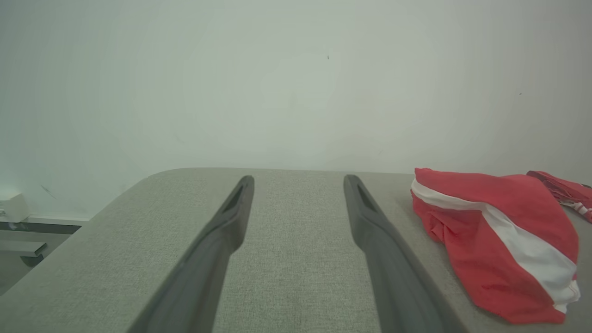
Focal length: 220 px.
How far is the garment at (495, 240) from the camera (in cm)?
22.8
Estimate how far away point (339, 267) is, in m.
0.260
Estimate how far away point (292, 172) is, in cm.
48.6
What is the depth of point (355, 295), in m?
0.232
